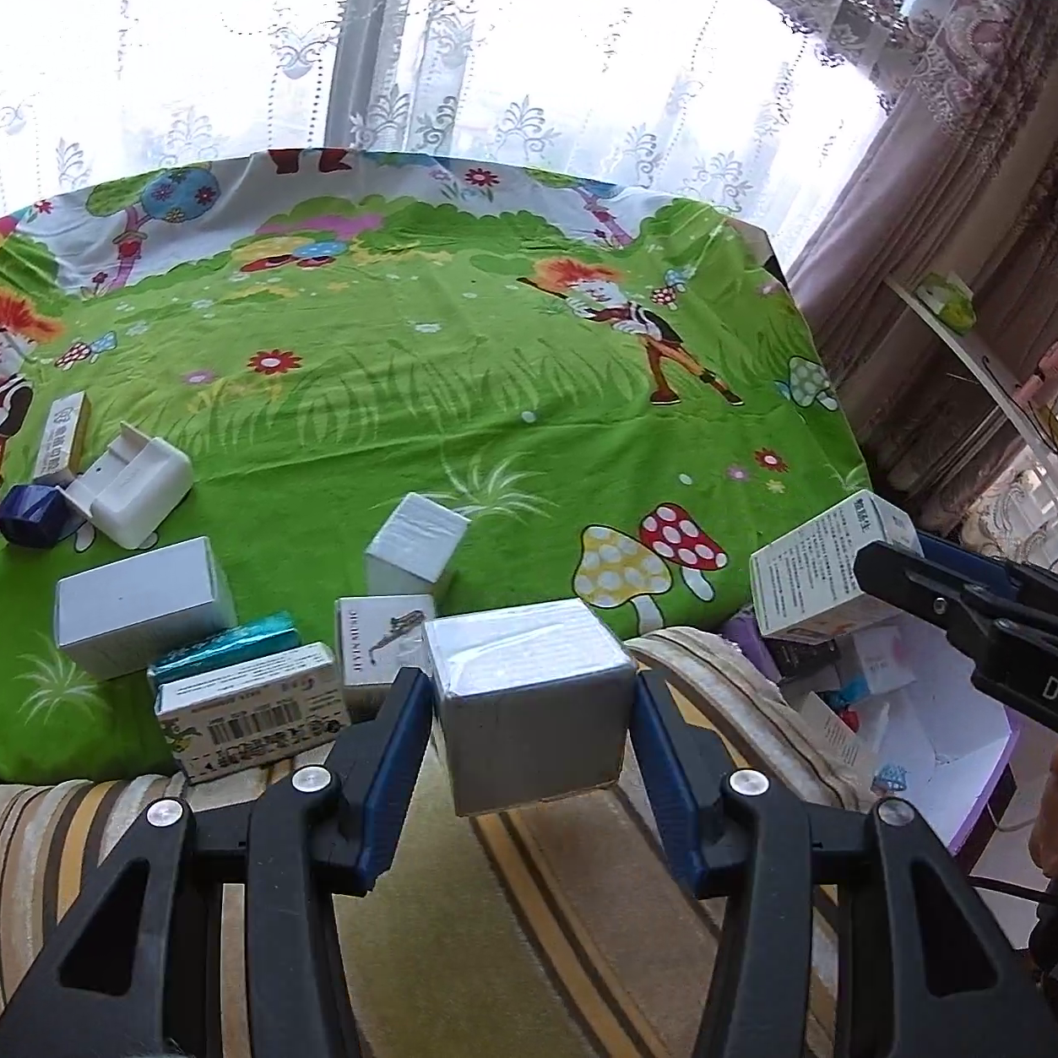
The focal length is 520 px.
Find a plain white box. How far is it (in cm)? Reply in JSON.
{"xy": [529, 704], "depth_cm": 10.7}
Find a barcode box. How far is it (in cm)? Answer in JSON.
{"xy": [254, 721], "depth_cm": 16.6}
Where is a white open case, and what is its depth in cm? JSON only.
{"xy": [132, 489], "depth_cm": 22.0}
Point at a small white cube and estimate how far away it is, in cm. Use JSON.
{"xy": [416, 552], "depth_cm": 22.4}
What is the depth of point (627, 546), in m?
0.313
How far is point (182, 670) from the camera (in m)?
0.173
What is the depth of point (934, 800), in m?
0.337
